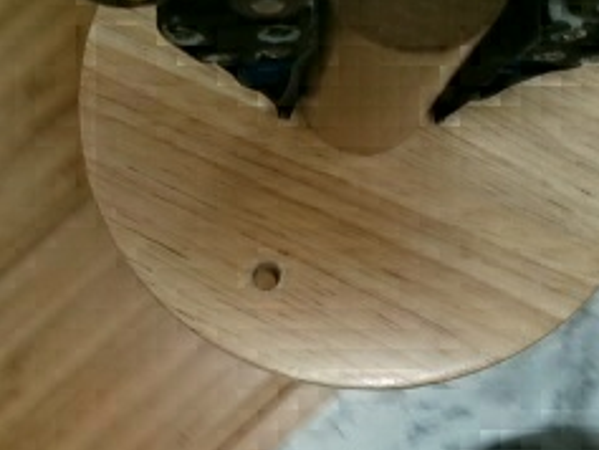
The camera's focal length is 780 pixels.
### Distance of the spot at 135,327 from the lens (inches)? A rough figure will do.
13 inches.

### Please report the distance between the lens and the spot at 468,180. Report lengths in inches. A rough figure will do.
7 inches.

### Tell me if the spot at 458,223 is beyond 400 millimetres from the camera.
No.

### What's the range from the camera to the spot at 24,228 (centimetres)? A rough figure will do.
33 centimetres.

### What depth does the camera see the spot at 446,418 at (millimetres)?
357 millimetres.

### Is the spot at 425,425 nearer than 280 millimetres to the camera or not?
No.

